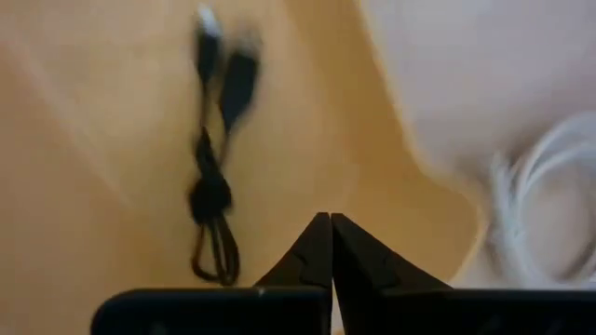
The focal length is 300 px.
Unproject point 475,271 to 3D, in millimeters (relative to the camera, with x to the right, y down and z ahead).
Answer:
(126, 72, 215)

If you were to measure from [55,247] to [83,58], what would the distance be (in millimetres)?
89

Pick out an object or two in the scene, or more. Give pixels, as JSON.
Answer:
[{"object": "black cable", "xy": [216, 167]}]

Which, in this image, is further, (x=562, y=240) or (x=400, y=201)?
(x=562, y=240)

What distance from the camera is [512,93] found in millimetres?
207

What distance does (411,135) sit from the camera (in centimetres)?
18.7

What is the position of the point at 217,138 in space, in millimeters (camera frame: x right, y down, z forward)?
(-42, -17, 153)

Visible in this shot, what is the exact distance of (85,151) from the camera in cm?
13.8

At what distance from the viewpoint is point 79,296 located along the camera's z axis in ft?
0.480

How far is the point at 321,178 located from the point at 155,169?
87 mm

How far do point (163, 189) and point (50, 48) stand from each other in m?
0.076

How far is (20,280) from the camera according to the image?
0.457 feet

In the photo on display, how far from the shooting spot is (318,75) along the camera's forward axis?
0.165 meters

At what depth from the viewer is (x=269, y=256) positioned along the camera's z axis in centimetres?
17.0

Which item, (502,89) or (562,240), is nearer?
(502,89)

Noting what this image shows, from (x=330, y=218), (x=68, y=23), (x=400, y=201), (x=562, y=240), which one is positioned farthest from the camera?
(x=562, y=240)

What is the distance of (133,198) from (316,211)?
0.095 meters

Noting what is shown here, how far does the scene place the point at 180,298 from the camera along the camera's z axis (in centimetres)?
3.5
